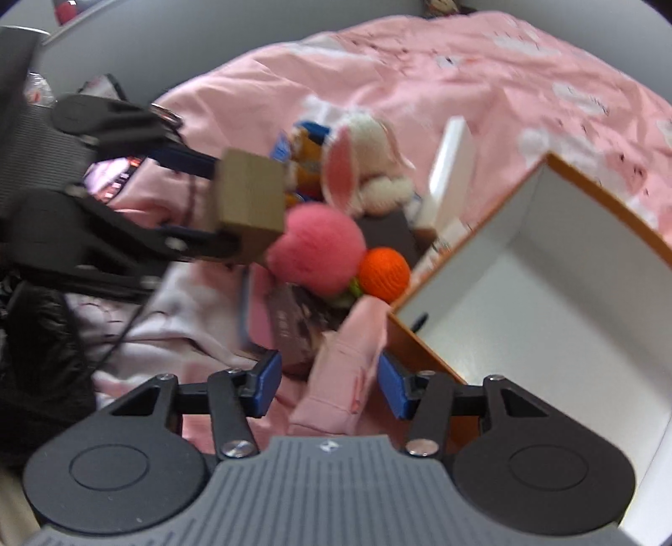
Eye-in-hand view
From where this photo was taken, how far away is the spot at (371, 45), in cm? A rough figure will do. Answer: 58cm
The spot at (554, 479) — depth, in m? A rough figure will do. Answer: 0.04m
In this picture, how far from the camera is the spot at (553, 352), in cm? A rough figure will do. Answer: 24cm
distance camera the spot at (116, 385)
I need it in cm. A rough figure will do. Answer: 16cm
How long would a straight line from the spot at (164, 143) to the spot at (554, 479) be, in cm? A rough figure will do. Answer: 23cm
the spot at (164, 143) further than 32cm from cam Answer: no
